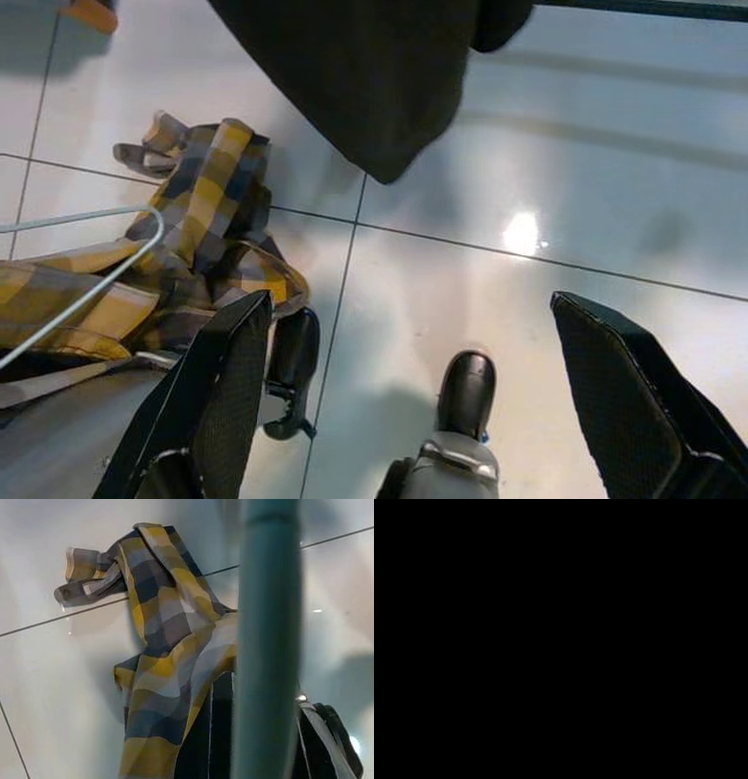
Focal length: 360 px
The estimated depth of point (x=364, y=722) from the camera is 648 millimetres.
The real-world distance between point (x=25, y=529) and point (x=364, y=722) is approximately 727 millimetres.
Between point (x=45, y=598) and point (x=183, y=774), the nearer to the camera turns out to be point (x=183, y=774).
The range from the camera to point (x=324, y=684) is 647 millimetres.
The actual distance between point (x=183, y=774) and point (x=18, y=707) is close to 721 millimetres.
